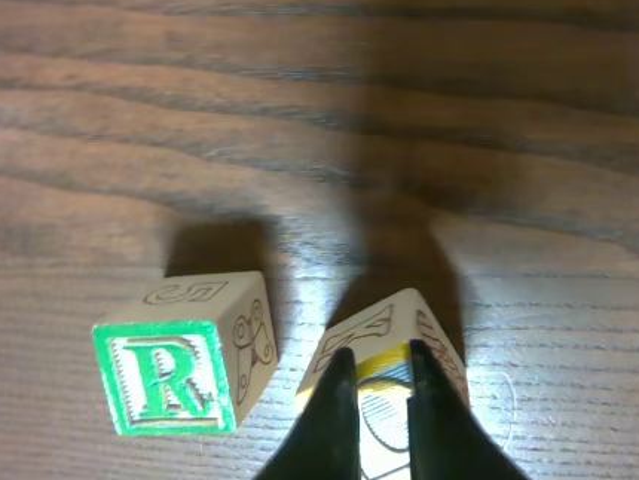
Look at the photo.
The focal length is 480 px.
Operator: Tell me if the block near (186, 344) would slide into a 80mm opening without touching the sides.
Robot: Yes.
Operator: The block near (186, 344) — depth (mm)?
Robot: The camera is 103mm from the block near (186, 344).
